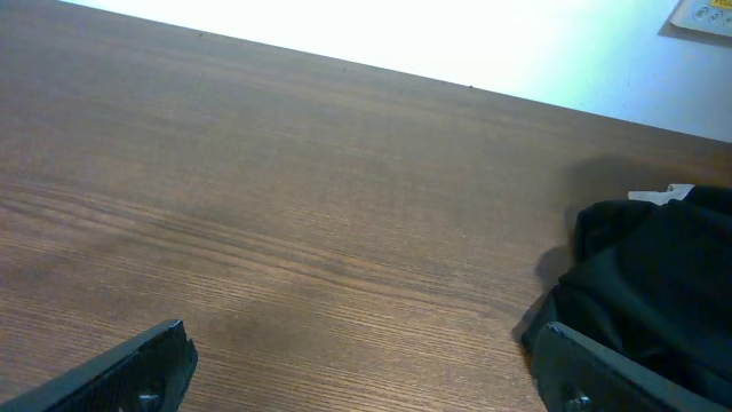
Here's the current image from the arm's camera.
* **depth diff the spot at pixel (53,78) - the black garment at pixel (662,269) (millimetres):** 168
* **true distance the spot at pixel (53,78) to the black garment at pixel (662,269) (millimetres):** 617
* **deeper object, the spot at pixel (459,250) vs the spot at pixel (361,152):** spot at pixel (361,152)
* **real distance the spot at pixel (578,84) to the spot at pixel (340,243) (millimetres):** 484
* **farther of the spot at pixel (578,84) and the spot at pixel (54,299):** spot at pixel (578,84)
* **the spot at pixel (54,299) / the spot at pixel (459,250) distance (millimetres):** 294
* **Euclidean the spot at pixel (361,152)–the spot at pixel (325,66) (millimetres):** 218
